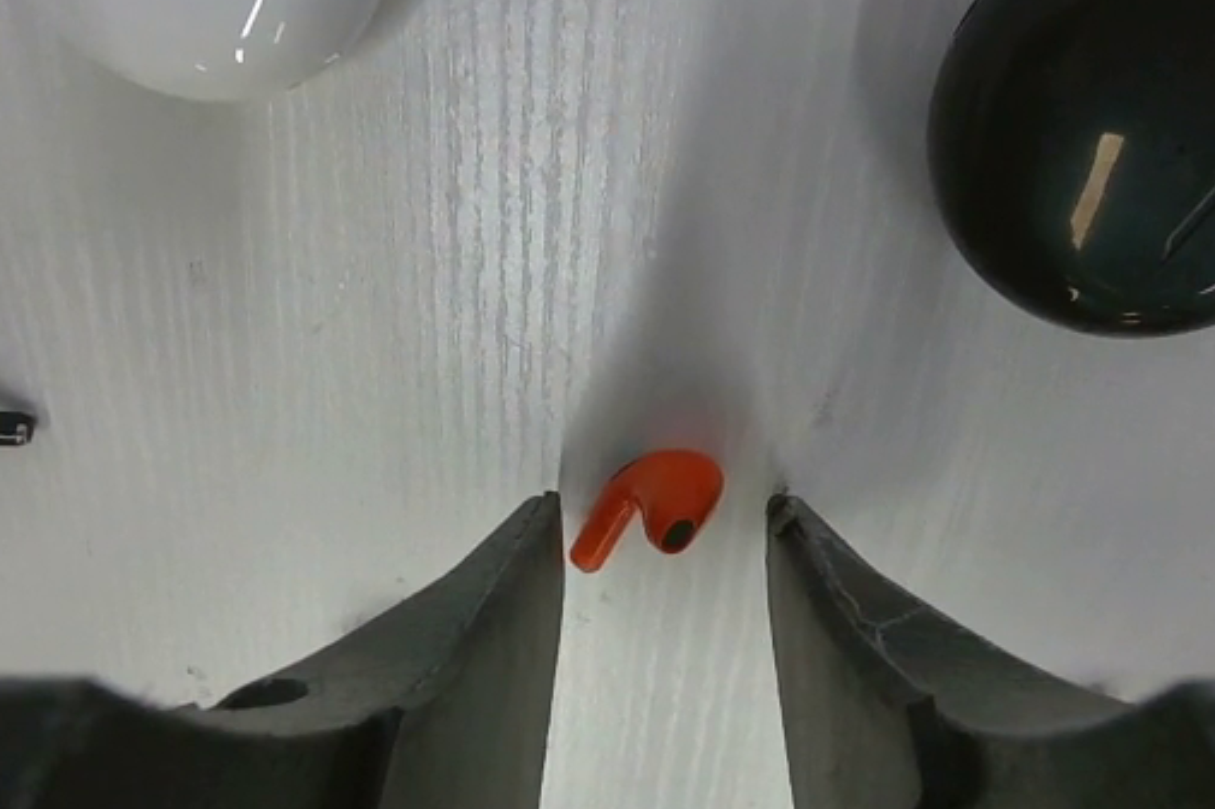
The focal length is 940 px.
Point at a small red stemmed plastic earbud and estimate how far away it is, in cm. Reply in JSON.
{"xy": [672, 487], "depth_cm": 14.8}
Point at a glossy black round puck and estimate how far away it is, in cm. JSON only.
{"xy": [1175, 92], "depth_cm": 9.6}
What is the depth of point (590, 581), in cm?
16.4
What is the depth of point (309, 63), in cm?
11.3
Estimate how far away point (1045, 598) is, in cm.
15.2
